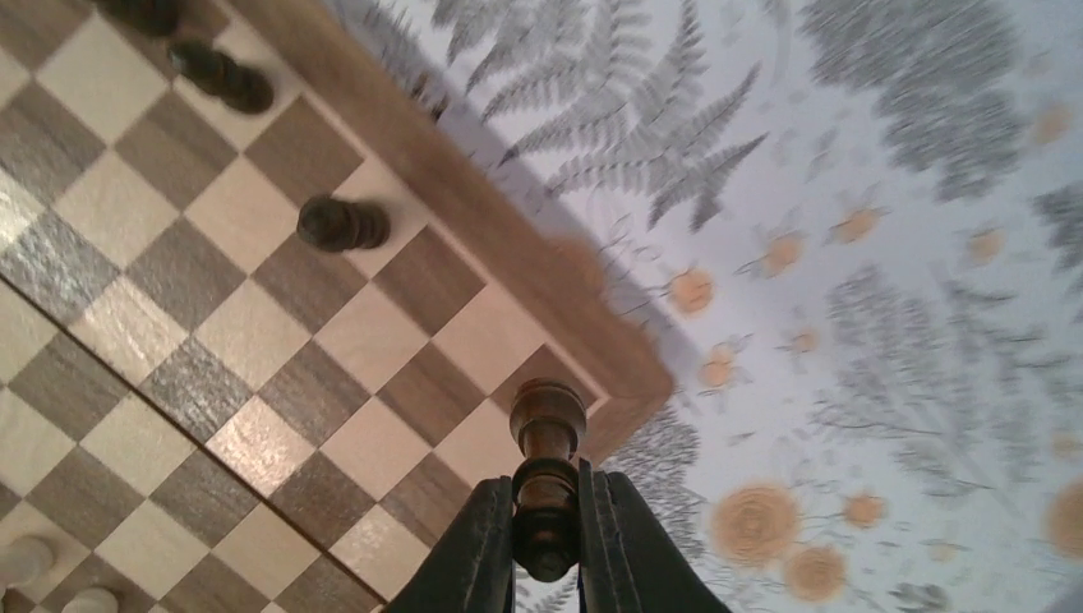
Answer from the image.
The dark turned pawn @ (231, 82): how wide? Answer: 12 mm
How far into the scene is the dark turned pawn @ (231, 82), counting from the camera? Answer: 162 mm
